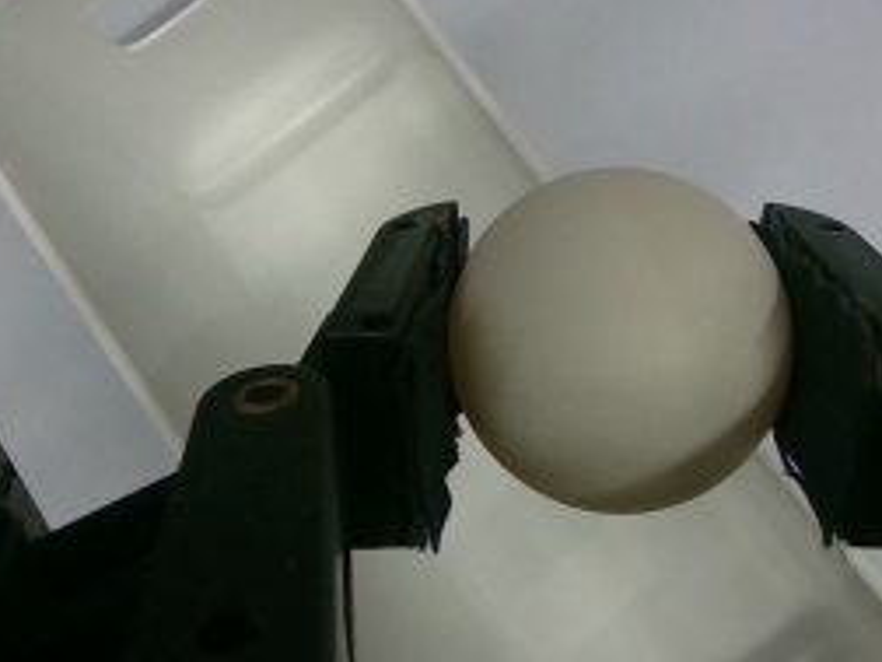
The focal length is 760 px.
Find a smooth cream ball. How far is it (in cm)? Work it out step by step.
Pixel: (617, 302)
Opposite edges: (449, 339), (789, 339)
Span in pixels = 789 − 449 = 340 px
Physical span ≈ 4.0 cm
Depth = focal length × physical span ÷ span in pixels = 760 × 4.0 ÷ 340 = 8.9 cm
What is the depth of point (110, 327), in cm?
16.0
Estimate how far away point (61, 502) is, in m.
0.252
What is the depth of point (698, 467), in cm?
8.5
